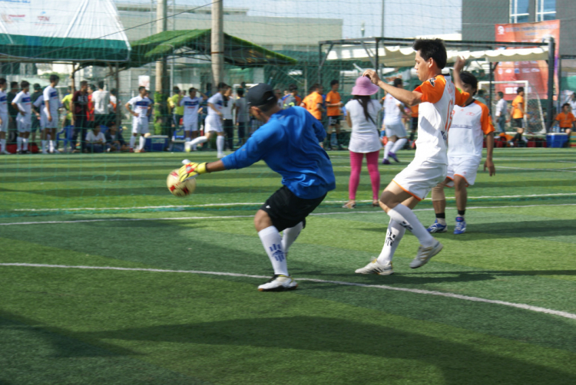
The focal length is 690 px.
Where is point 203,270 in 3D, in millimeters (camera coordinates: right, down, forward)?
(-728, 669, 5918)

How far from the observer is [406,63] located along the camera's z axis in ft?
86.2

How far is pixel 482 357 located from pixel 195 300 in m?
2.08

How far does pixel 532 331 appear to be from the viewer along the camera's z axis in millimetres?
4188

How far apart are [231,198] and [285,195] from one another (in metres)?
6.27

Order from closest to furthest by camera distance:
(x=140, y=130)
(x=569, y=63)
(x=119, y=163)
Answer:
(x=119, y=163)
(x=140, y=130)
(x=569, y=63)

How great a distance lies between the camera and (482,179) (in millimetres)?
14680

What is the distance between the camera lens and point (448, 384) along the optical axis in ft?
10.9

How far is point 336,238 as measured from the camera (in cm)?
761

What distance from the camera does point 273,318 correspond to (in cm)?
447

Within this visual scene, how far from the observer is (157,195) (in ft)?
38.0

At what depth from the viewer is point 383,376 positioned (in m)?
3.43

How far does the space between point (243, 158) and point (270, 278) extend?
3.59ft

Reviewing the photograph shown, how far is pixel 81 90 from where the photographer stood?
66.8ft

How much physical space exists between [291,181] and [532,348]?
2.16 m

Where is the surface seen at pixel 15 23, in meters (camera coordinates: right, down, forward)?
(-7.82, -4.86, 19.80)

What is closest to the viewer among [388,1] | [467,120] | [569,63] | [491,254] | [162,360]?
[162,360]

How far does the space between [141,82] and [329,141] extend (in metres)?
11.1

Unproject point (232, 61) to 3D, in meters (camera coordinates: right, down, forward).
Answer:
(-1.60, -3.76, 19.78)

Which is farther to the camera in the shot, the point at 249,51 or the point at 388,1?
the point at 249,51

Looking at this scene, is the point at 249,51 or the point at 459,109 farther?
the point at 249,51

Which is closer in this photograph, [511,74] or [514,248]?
[514,248]

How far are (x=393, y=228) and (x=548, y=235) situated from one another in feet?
9.90
